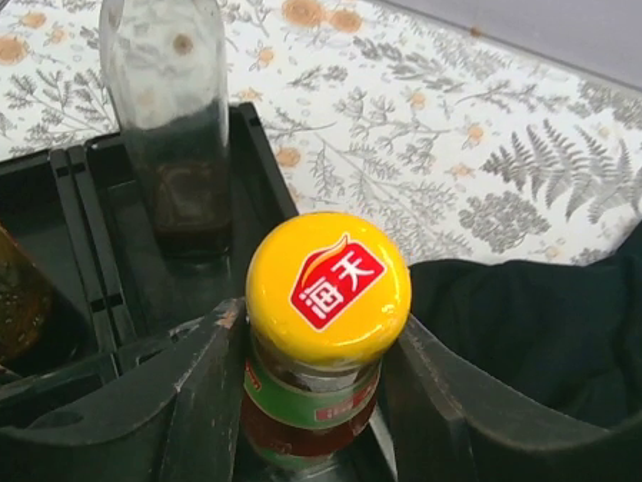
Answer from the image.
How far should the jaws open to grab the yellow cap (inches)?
~1.2 inches
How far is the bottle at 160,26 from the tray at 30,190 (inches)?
~8.7 inches
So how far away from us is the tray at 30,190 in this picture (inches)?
~15.2 inches
